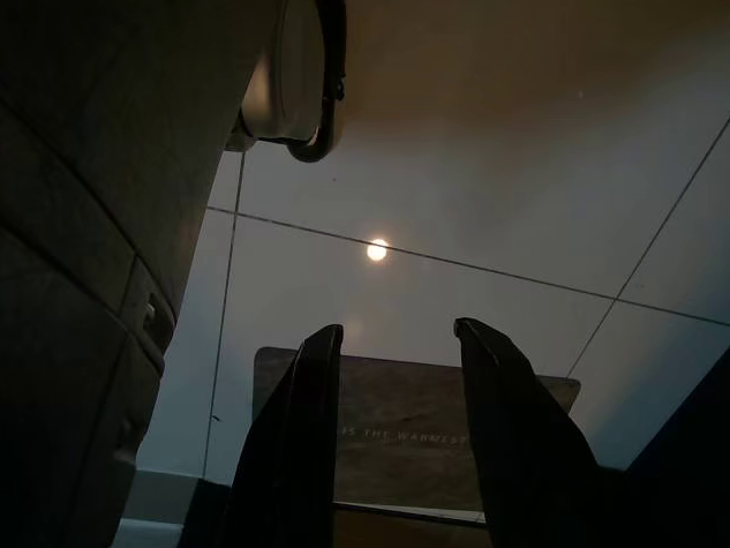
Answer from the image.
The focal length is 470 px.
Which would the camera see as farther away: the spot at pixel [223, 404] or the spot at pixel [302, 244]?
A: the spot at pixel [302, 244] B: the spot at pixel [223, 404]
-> B
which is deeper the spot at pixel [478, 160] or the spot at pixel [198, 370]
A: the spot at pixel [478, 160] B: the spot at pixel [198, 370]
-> B
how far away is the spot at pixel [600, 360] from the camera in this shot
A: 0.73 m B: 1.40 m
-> A
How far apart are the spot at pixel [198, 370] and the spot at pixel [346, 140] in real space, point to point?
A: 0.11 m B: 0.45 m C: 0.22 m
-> B
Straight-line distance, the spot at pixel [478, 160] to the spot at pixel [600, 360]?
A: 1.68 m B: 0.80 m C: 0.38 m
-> C
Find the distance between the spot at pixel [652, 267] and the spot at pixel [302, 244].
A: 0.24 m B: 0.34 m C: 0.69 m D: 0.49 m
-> D
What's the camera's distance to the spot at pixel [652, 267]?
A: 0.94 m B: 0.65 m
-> B
